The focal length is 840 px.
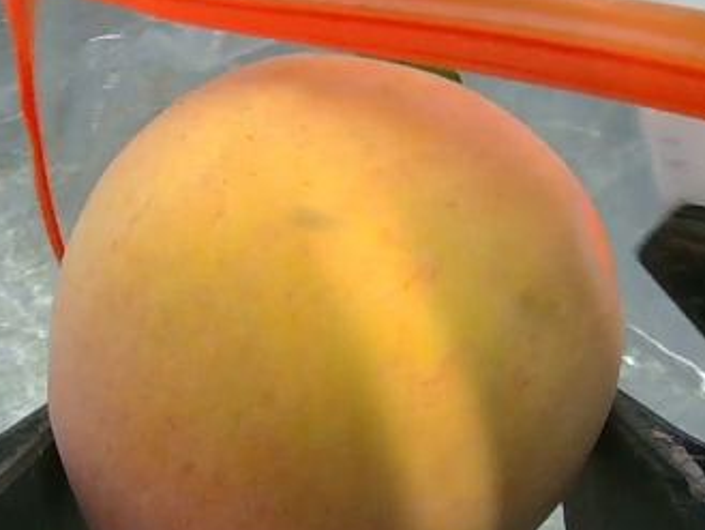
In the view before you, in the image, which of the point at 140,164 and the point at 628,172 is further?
the point at 628,172

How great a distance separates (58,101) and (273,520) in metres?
0.219

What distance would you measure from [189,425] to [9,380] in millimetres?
218

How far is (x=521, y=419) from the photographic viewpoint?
0.312 ft

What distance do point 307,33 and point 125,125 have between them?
0.192 m

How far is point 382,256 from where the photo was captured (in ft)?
0.291

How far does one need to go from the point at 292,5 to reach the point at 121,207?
31 millimetres

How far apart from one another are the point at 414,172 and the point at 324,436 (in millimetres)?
30

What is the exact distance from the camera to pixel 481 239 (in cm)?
9.3

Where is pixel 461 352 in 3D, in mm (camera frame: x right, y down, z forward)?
(12, 10, 90)

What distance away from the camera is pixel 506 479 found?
9.6 centimetres

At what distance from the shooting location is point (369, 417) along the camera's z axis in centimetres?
8.9

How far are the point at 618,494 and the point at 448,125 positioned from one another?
50mm

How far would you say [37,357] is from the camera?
0.931 feet

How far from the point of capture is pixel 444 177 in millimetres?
93

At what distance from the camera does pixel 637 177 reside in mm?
313

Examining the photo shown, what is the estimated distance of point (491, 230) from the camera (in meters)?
0.093

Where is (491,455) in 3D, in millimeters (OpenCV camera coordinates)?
(16, 21, 94)

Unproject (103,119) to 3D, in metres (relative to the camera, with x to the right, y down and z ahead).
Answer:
(-0.082, -0.048, 0.277)

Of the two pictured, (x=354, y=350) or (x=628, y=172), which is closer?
(x=354, y=350)

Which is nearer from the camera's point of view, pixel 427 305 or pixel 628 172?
pixel 427 305
